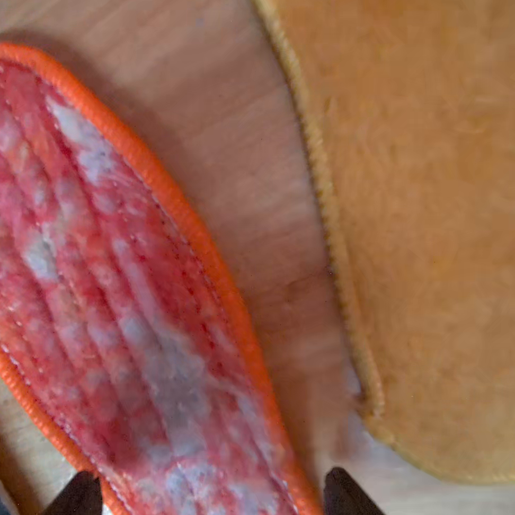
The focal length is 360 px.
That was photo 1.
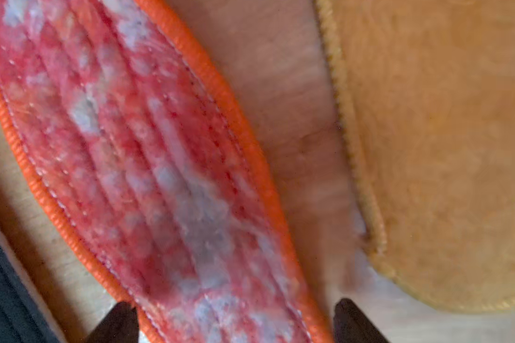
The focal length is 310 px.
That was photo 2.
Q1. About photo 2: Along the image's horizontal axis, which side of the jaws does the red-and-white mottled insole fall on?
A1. Left

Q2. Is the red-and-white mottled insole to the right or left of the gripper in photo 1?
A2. Left

